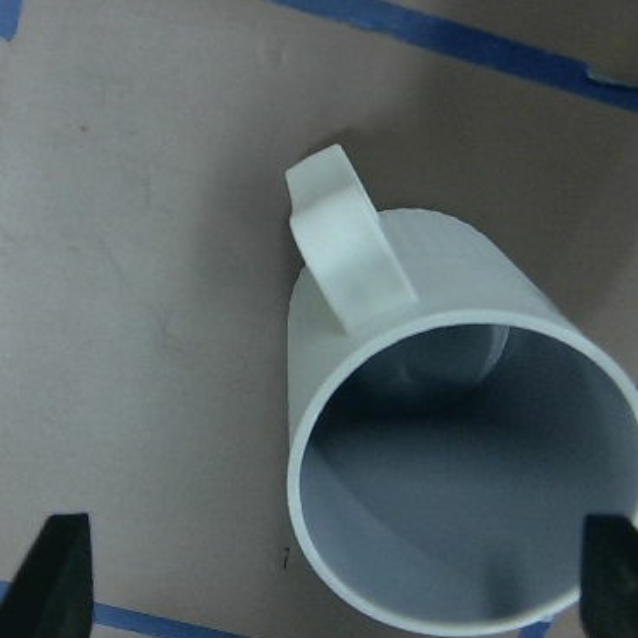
- How far is the mug from the end effector fingertips? A rough figure will do. Reply in plain English.
- 11 centimeters.
